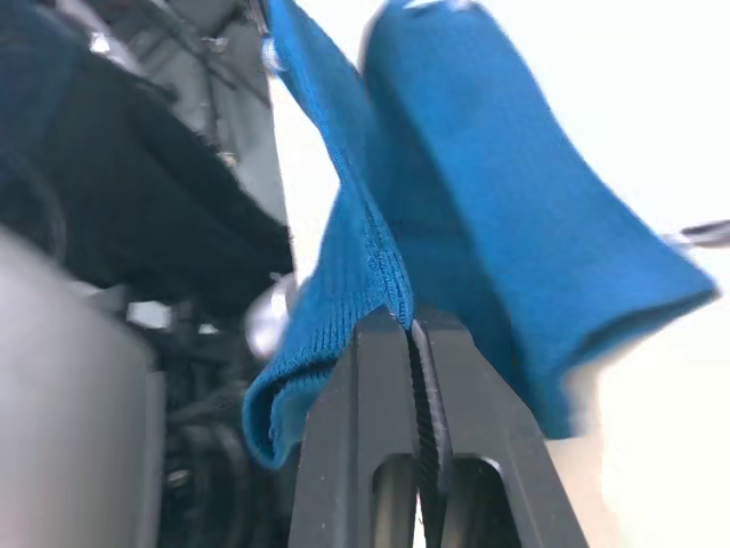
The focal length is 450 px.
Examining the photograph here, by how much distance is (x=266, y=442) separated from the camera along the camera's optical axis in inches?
4.68

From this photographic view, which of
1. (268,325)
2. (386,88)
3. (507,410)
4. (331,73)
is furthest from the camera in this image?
(268,325)

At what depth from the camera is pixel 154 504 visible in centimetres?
19.5

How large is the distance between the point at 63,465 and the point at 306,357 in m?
0.13

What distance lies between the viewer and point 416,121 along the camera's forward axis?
18.5 centimetres

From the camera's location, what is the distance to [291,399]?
4.37 inches

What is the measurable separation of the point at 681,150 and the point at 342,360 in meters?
0.13

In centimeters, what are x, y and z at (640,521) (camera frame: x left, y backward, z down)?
(-6.7, -10.7, 6.0)

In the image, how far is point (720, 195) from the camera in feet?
0.40

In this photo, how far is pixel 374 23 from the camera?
9.15 inches

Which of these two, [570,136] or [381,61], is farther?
[381,61]

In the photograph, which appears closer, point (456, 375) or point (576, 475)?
point (456, 375)

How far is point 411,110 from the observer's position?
18.8 cm

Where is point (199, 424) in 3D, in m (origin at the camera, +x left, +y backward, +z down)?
(0.095, -0.255, 0.087)

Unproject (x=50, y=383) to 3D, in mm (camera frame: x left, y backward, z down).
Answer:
(124, -174, 44)

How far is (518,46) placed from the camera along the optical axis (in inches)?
7.31

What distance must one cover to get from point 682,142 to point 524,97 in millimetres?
57

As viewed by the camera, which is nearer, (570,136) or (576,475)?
(576,475)

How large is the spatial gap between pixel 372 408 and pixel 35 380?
168 millimetres

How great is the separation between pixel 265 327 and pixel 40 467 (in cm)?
19.4

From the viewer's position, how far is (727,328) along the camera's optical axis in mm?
111

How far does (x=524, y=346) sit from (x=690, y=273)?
4.8 cm

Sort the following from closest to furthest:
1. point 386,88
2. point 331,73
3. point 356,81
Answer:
point 331,73 → point 356,81 → point 386,88
